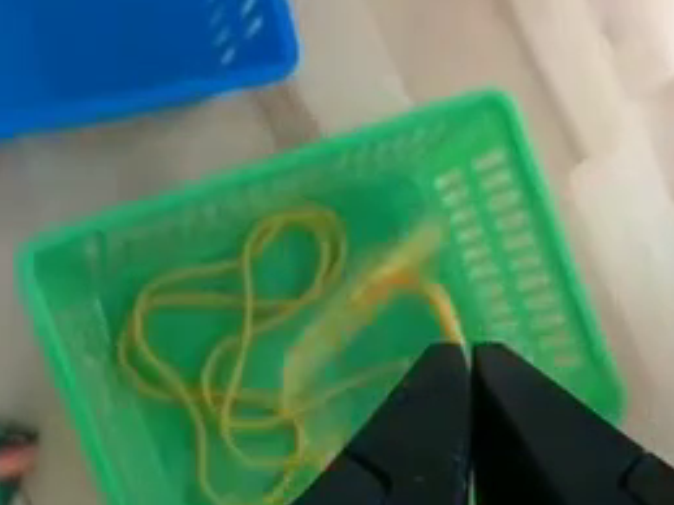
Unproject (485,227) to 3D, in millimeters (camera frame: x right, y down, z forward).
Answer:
(51, -9, 289)

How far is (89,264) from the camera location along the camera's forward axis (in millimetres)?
254

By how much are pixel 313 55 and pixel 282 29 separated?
0.211 ft

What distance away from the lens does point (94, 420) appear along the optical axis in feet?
0.752

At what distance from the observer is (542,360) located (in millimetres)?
281

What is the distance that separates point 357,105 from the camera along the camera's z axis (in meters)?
0.310

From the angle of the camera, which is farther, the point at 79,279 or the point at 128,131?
the point at 128,131

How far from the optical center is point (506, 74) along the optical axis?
1.073ft

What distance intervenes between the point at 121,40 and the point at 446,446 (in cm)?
24.2

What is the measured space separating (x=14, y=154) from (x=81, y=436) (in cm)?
10.4

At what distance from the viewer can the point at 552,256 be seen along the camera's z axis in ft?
0.863

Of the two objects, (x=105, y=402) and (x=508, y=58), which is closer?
(x=105, y=402)

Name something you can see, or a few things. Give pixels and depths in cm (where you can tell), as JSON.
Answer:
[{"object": "tan rubber band", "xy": [258, 355]}, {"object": "green basket", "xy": [318, 316], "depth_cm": 29.6}]

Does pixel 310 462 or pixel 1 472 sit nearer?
pixel 1 472

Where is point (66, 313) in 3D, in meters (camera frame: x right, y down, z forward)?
(-0.075, 0.017, 0.244)

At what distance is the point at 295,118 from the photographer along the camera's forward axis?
30.4cm

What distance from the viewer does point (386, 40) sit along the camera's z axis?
31.6cm

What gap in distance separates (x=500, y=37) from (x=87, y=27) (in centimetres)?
15.2
